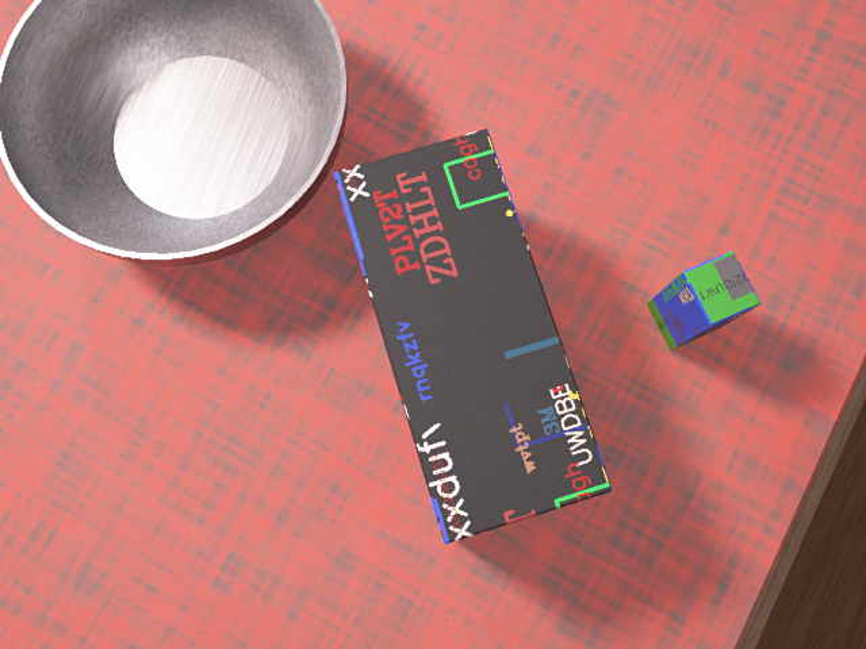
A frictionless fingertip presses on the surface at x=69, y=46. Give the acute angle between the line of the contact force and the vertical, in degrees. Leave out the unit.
58
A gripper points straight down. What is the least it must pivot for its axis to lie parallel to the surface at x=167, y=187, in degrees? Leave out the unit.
90
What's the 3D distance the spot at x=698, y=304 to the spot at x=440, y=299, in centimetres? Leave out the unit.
9.9
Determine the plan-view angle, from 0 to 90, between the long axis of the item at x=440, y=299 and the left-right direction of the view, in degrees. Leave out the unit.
73
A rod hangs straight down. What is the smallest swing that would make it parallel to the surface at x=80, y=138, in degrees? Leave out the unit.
53
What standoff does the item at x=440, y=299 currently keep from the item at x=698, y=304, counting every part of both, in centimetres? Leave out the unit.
5.6
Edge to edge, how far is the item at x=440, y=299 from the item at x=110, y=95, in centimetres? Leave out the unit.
1.1
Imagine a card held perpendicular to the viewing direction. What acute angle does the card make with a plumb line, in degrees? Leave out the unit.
78
